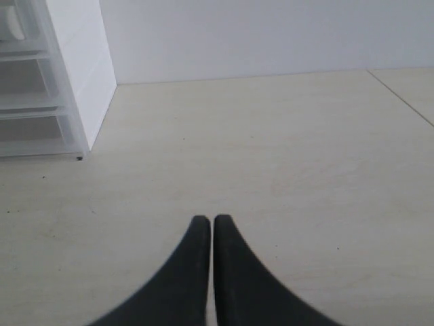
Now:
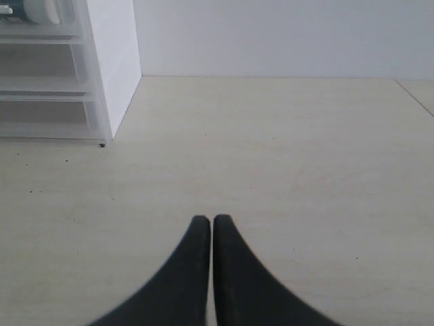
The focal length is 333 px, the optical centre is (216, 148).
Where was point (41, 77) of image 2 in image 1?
[10, 94]
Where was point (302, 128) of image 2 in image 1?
[280, 125]
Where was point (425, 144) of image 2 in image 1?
[399, 130]
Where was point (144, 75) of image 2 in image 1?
[119, 83]
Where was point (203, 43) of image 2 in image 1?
[176, 48]
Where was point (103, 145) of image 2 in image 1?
[80, 158]
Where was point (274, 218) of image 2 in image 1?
[257, 216]
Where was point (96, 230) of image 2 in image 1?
[77, 245]
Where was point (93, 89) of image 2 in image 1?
[65, 102]
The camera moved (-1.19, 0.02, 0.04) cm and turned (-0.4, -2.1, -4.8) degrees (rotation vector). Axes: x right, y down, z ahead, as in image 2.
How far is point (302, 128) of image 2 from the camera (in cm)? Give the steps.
In image 1: (280, 125)
Lens distortion: small
Corrected for the turn = (280, 125) rotated by (0.4, 2.1, 4.8) degrees = (295, 128)
Parallax in x = 295 - 302 = -7 px, too small to triangulate
Estimated depth ≈ 51.9 cm
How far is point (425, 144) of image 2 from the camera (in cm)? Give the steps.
In image 1: (399, 130)
Lens distortion: small
Corrected for the turn = (399, 130) rotated by (0.4, 2.1, 4.8) degrees = (416, 143)
Parallax in x = 416 - 425 = -9 px, too small to triangulate
Estimated depth ≈ 48.6 cm
